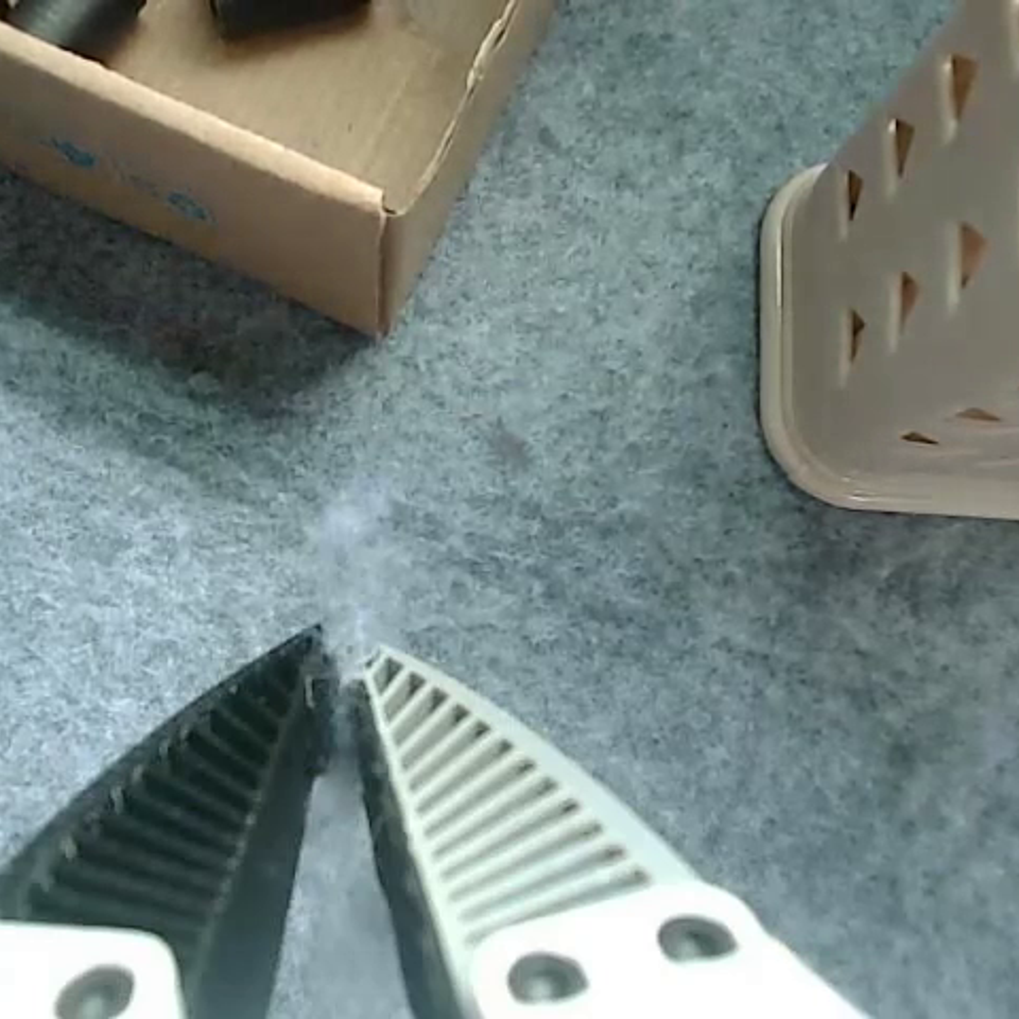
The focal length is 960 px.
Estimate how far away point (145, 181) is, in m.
0.171
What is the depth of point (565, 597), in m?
0.184
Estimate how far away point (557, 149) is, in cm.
20.3
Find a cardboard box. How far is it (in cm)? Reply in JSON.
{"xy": [134, 149], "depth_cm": 16.0}
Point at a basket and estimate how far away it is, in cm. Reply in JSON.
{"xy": [941, 321], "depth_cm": 13.9}
